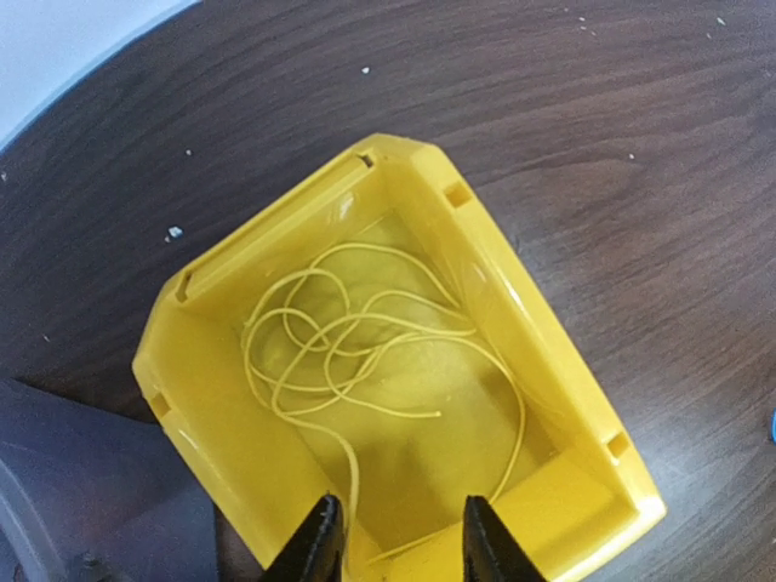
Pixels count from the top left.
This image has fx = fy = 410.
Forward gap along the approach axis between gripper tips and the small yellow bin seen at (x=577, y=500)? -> Around 1.0 inches to go.
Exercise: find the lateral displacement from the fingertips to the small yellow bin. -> Best guess: 2.6 inches right.
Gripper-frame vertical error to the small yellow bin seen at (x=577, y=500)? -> You'd move 1.4 inches down.
